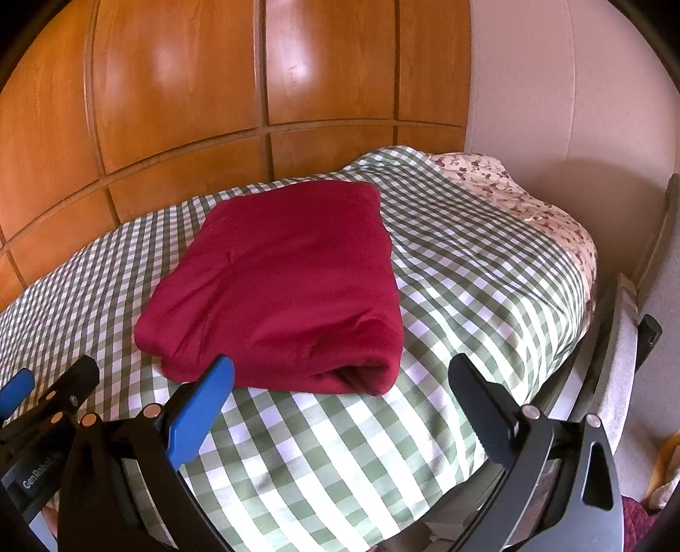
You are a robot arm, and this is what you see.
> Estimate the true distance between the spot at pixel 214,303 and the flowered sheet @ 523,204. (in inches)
27 inches
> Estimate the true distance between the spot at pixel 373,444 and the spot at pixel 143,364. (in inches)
9 inches
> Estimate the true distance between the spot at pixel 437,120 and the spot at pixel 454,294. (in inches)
30 inches
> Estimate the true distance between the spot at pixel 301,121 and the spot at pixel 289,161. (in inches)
4 inches
